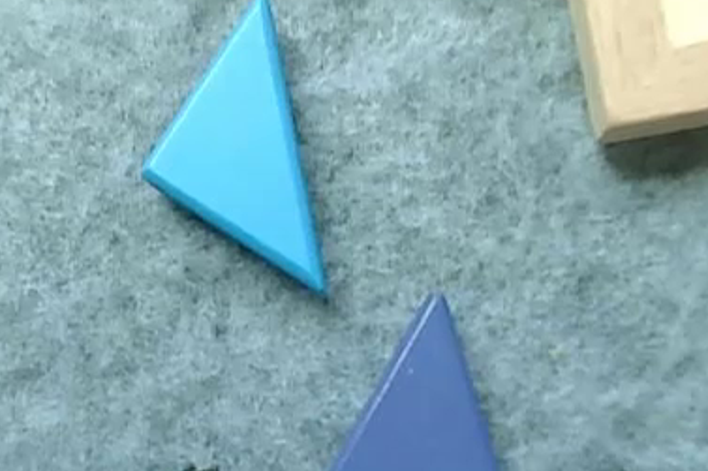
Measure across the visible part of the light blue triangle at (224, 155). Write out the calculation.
Physical span ≈ 2.4 cm
Edges: (144, 171), (297, 141)
Span in the image = √((297 - 144)² + (171 - 141)²) = 156 px
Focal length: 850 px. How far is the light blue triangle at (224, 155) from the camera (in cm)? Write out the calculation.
Distance from the camera = focal length × physical span / span in the image = 850 × 2.4 / 156 = 13.1 cm
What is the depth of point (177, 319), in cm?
13.8
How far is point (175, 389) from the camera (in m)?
0.14
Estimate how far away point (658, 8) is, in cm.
12.0
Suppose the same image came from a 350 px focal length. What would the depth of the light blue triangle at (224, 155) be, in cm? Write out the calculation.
Distance from the camera = focal length × physical span / span in the image = 350 × 2.4 / 156 = 5.4 cm
